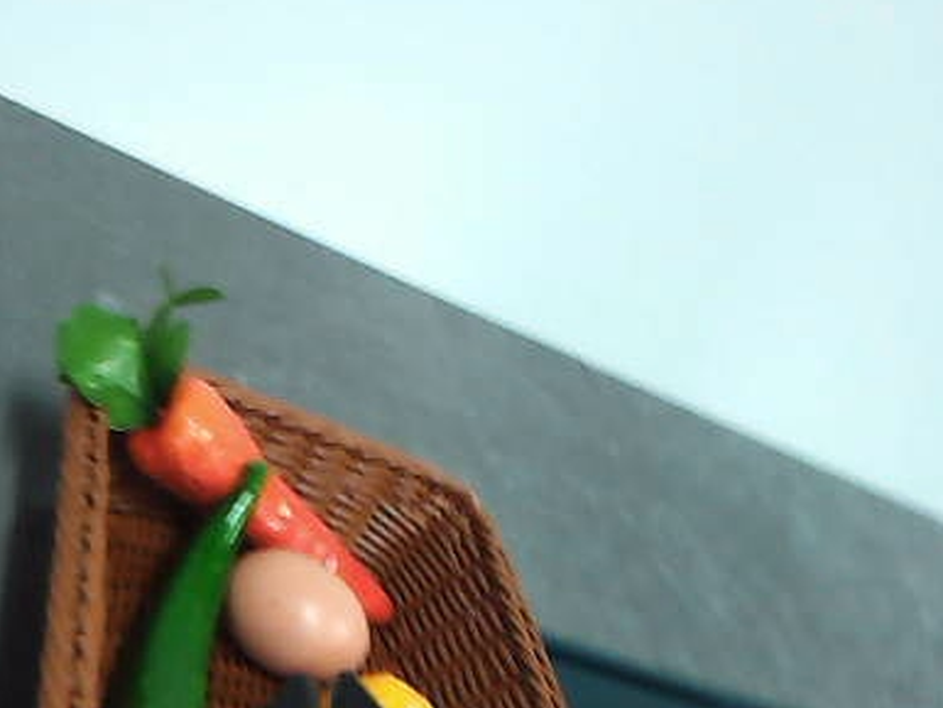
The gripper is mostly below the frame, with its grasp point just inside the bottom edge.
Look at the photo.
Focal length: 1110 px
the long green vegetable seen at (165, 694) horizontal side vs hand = left
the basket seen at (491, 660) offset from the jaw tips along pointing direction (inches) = 10.7
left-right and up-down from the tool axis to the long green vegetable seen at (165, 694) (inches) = left 2.0, down 4.9
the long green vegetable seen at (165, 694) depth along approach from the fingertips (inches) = 7.6
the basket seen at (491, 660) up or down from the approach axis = down
